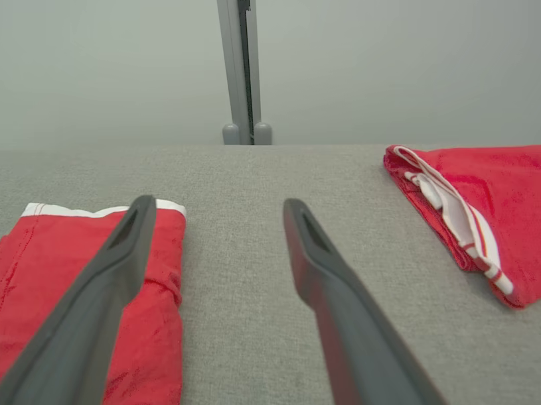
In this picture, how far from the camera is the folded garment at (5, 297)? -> 19.3 cm
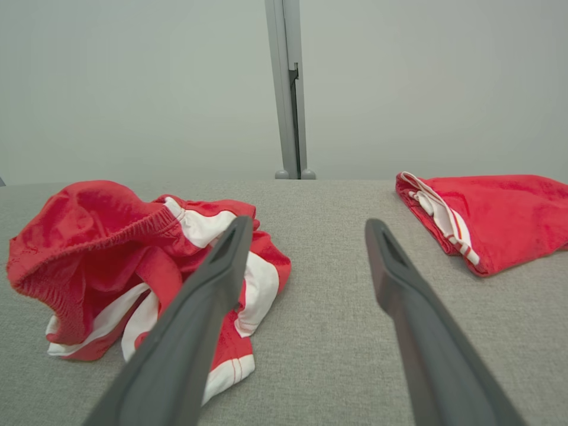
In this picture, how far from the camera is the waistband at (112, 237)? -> 19.8 cm
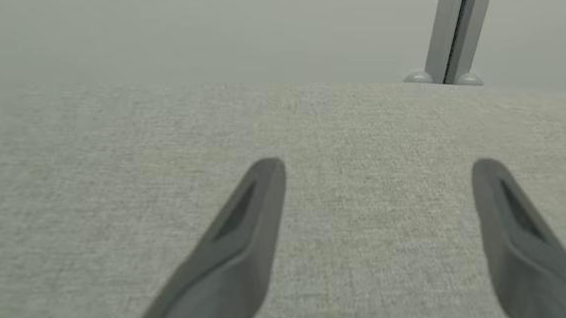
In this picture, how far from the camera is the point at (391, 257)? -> 16.5 cm
